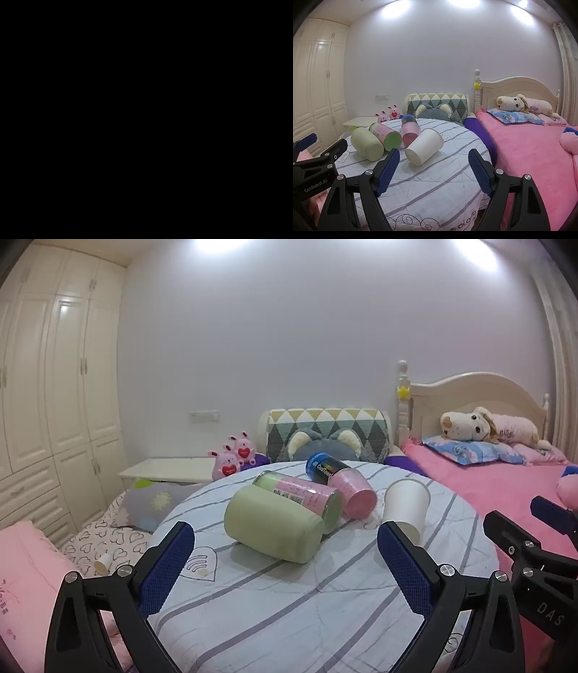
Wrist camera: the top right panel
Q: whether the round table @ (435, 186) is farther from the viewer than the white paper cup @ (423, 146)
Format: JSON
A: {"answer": false}
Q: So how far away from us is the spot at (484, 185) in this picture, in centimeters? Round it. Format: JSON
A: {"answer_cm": 7}
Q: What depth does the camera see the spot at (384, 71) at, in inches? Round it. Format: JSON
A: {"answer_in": 53}
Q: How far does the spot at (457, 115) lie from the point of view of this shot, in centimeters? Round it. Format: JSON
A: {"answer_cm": 114}
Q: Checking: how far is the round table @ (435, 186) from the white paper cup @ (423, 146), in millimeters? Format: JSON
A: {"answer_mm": 78}
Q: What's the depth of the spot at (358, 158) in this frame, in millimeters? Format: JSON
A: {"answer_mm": 194}
